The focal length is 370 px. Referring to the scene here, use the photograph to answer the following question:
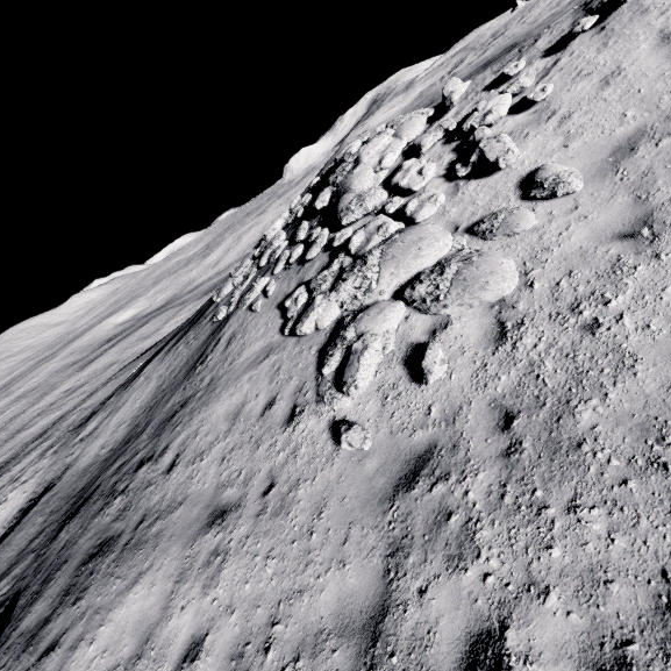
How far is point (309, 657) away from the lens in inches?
162

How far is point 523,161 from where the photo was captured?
724 cm

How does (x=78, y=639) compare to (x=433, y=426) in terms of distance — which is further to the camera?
(x=78, y=639)

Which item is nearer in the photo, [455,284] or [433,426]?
[433,426]

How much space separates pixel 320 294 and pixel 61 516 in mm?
12485

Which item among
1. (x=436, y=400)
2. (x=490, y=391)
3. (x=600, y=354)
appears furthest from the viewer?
(x=436, y=400)

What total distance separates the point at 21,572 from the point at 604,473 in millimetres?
15801

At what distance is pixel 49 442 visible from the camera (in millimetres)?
31014

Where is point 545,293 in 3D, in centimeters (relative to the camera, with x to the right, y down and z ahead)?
(299, -60, 525)

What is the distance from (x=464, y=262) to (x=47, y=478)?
76.2ft

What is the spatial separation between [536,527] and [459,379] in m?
2.16

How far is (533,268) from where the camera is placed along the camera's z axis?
222 inches

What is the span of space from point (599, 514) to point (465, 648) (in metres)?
1.70

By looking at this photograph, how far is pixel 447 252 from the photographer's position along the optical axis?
22.6 feet

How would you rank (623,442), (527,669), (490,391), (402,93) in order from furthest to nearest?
(402,93)
(490,391)
(623,442)
(527,669)

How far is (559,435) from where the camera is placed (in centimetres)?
400

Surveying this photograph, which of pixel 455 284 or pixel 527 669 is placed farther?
pixel 455 284

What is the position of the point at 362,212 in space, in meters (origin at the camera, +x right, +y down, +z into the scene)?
(0.73, -3.36, 10.12)

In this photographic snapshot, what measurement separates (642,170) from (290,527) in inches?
291

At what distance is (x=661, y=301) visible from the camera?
13.8ft

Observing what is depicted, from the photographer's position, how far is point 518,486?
393 centimetres

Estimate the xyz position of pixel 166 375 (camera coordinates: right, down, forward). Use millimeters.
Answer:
(-7614, 1777, 16921)

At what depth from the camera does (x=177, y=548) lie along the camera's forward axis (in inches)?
271
